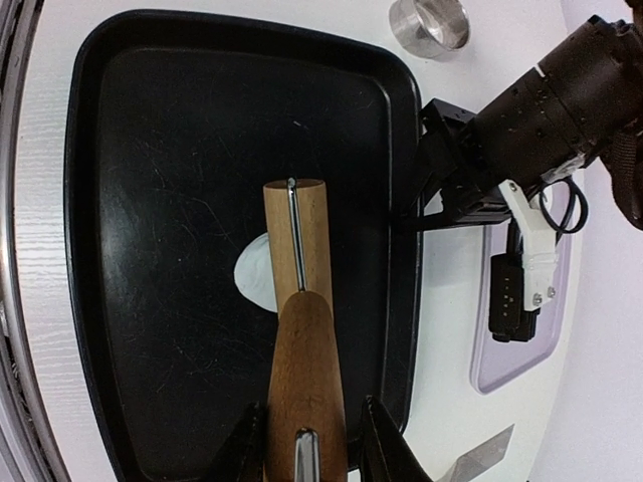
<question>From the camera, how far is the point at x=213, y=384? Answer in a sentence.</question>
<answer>The camera is separated from the point at x=213, y=384 by 21.8 cm.</answer>
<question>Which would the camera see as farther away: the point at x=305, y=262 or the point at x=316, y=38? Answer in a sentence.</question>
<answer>Of the point at x=305, y=262 and the point at x=316, y=38, the one with the larger depth is the point at x=316, y=38.</answer>
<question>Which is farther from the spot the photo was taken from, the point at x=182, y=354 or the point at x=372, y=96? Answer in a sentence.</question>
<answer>Looking at the point at x=182, y=354 and the point at x=372, y=96, the one further back is the point at x=372, y=96.</answer>
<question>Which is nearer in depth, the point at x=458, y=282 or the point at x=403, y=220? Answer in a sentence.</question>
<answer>Of the point at x=458, y=282 and the point at x=403, y=220, nearest the camera position is the point at x=403, y=220.</answer>
